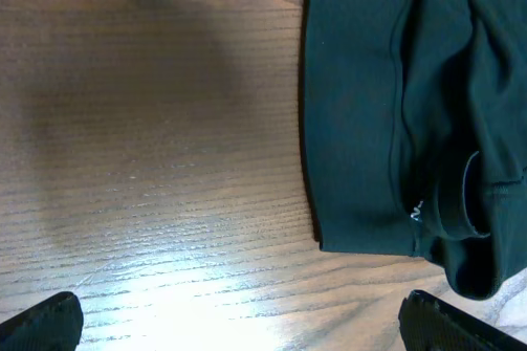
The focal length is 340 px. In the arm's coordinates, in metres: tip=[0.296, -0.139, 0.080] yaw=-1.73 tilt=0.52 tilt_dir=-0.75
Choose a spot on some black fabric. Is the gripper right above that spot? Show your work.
Black fabric: pixel (439, 79)
Going straight down, the gripper lands at: (188, 247)
Gap right in the image ~ 0.151 m
Gap up in the image ~ 0.099 m
Image right, in the arm's axes = (cos(yaw), sin(yaw)) = (cos(-1.73), sin(-1.73)) = (-0.159, -0.987)
Image up, in the arm's axes = (-sin(yaw), cos(yaw)) = (0.987, -0.159)
Move = gap right * image right + gap up * image up = 0.151 * (-0.159, -0.987) + 0.099 * (0.987, -0.159) = (0.074, -0.165) m
New position = tip + move = (0.296, -0.139) + (0.074, -0.165) = (0.370, -0.304) m
Length of the move = sqrt(0.074**2 + (-0.165)**2) = 0.181 m
Lined up (within 0.02 m)? 0.181 >= 0.02, so no
